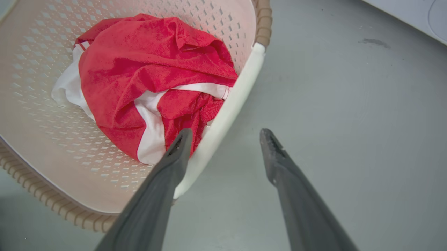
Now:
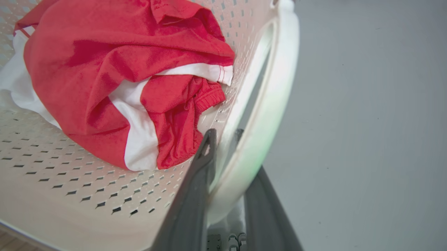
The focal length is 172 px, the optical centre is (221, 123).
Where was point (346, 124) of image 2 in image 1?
out of view
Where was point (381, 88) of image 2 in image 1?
out of view
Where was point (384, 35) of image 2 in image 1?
out of view
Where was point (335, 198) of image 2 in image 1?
out of view
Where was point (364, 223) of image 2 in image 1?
out of view
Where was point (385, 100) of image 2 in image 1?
out of view
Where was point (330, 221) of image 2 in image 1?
out of view
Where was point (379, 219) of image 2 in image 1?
out of view
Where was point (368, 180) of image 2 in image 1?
out of view
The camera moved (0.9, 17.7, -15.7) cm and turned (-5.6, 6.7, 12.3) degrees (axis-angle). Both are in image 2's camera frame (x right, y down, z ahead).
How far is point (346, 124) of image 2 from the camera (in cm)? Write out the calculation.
Match in image 1: out of view, so can't triangulate
Depth ≈ 36.3 cm
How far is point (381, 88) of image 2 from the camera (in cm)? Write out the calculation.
Match in image 1: out of view, so can't triangulate
Depth ≈ 37.0 cm
